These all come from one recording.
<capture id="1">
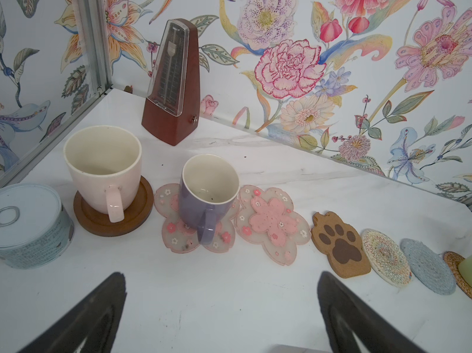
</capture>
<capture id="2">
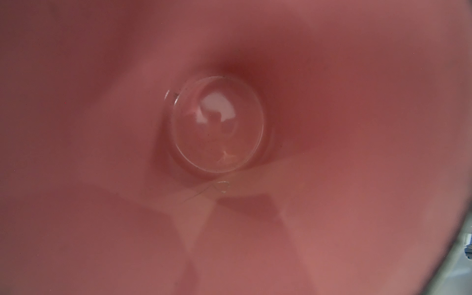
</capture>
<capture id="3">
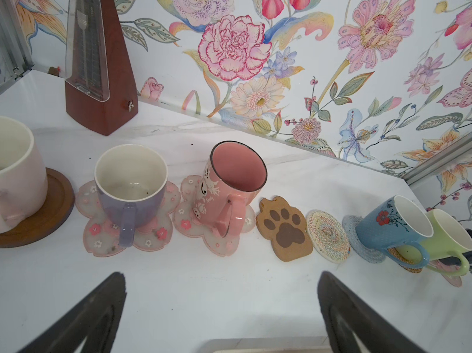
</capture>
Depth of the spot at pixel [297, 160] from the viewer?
The spot at pixel [297, 160] is at a depth of 56.1 cm.
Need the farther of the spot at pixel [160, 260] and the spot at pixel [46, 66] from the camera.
Looking at the spot at pixel [160, 260] and the spot at pixel [46, 66], the one further back is the spot at pixel [46, 66].
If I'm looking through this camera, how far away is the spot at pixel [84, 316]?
Looking through the camera, the spot at pixel [84, 316] is about 6.6 cm away.
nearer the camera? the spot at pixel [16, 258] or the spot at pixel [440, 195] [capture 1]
Of the spot at pixel [16, 258] and the spot at pixel [440, 195], the shallower in depth is the spot at pixel [16, 258].
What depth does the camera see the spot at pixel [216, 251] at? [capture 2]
The depth of the spot at pixel [216, 251] is 7.7 cm.
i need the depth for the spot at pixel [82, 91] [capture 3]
Measured from the camera, the spot at pixel [82, 91] is 31.5 cm away.
